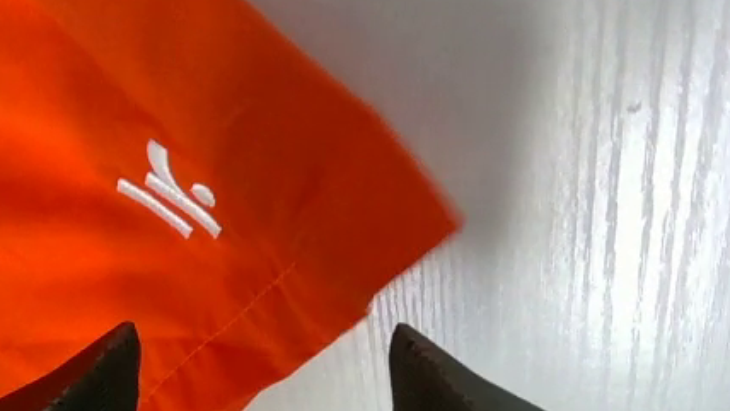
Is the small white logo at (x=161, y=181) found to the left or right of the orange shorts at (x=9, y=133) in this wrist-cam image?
Right.
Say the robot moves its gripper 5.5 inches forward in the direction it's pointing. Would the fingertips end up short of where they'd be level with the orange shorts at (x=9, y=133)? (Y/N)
N.
